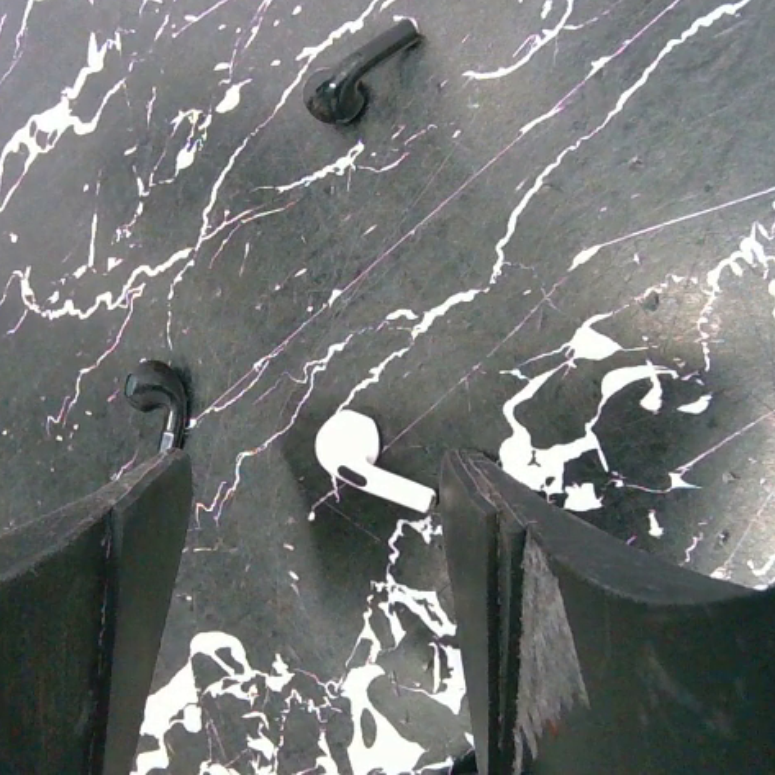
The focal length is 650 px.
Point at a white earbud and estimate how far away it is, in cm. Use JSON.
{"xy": [371, 461], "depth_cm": 15.8}
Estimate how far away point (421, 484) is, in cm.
16.0
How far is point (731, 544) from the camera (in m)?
0.129
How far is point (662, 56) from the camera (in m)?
0.136
